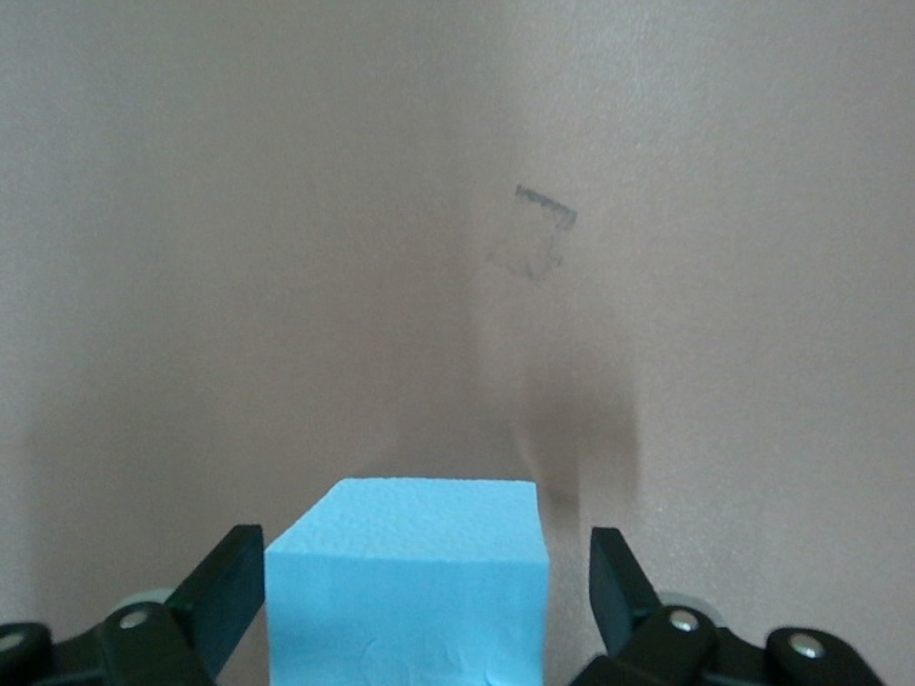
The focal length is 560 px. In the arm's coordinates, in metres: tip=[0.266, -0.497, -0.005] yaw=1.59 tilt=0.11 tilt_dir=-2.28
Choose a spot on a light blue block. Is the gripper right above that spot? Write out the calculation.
Light blue block: at (408, 582)
Going straight down, the gripper lands at: (427, 558)
Error right in the picture ≈ 0.005 m (measured in the arm's xy plane; from this camera angle, the point appears left of the landing spot)
Error up in the picture ≈ 0.018 m (measured in the arm's xy plane; from this camera angle, the point appears below the landing spot)
Picture right, in the arm's axes = (cos(yaw), sin(yaw)) = (cos(1.59), sin(1.59)) = (-0.019, 1.000)
Picture up, in the arm's axes = (-sin(yaw), cos(yaw)) = (-1.000, -0.019)
Move = error right × picture right + error up × picture up = 0.005 × (-0.019, 1.000) + 0.018 × (-1.000, -0.019) = (-0.018, 0.005) m
New position = tip + move = (0.266, -0.497) + (-0.018, 0.005) = (0.248, -0.492) m
Distance to move = √((-0.018)² + 0.005²) = 0.019 m
Lined up (within 0.02 m)? 0.019 < 0.02, so yes
